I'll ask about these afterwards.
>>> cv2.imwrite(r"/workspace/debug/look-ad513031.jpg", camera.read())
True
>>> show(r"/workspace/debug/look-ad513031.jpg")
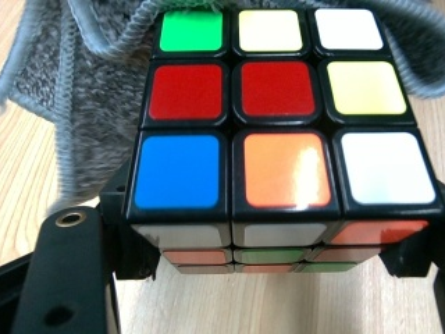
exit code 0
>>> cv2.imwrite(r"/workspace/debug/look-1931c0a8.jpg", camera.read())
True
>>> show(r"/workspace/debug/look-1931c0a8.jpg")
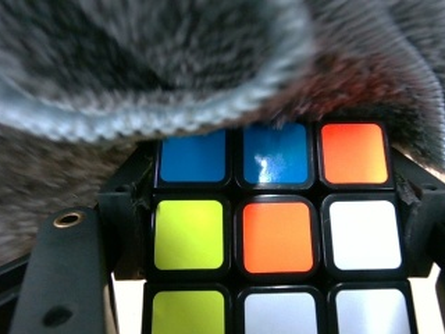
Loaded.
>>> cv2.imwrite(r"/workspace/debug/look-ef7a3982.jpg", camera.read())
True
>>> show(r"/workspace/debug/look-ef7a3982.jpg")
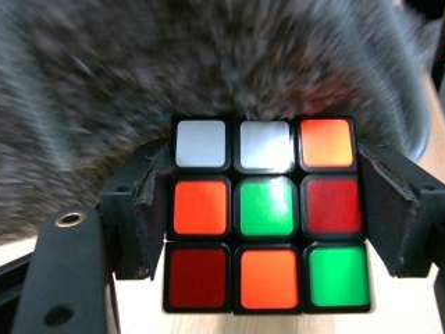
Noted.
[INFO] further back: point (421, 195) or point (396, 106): point (396, 106)
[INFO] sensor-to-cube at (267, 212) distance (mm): 93
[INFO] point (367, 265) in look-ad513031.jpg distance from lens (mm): 141
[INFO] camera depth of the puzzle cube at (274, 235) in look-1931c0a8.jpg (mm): 76
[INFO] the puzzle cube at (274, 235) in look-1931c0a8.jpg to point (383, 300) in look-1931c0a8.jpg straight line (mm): 30
